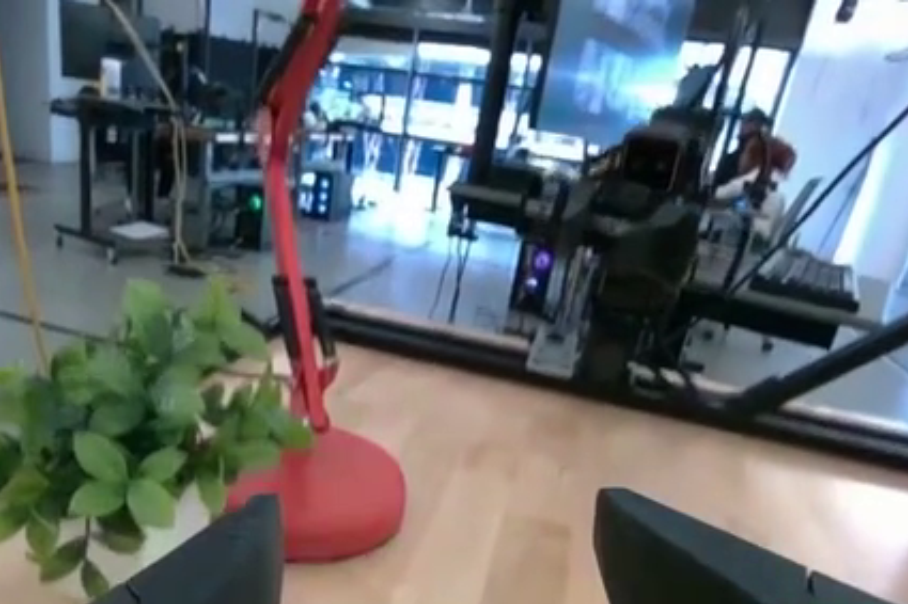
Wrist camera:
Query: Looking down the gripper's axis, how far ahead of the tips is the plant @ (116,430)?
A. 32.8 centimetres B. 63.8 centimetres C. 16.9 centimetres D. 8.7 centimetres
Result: C
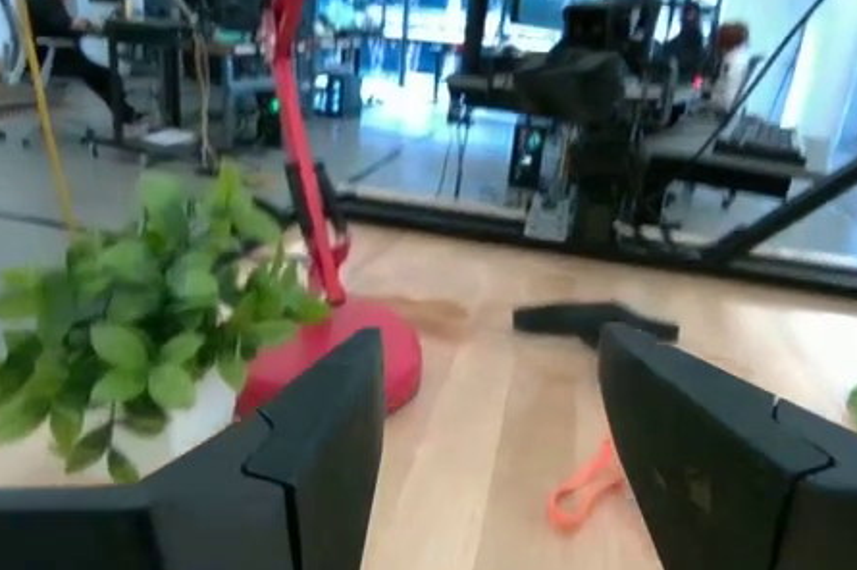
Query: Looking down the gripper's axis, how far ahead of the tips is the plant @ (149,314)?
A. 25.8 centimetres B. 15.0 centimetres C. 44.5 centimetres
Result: B
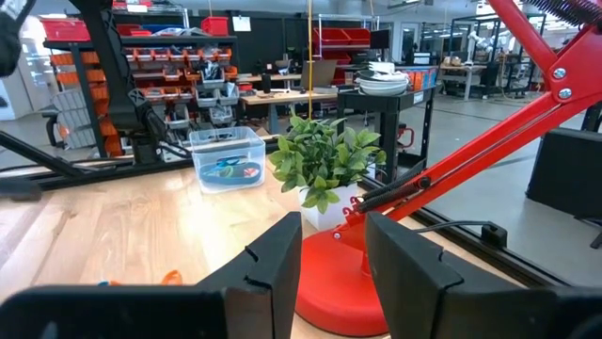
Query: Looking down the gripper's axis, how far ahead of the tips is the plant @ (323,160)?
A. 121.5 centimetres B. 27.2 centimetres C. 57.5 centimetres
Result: B
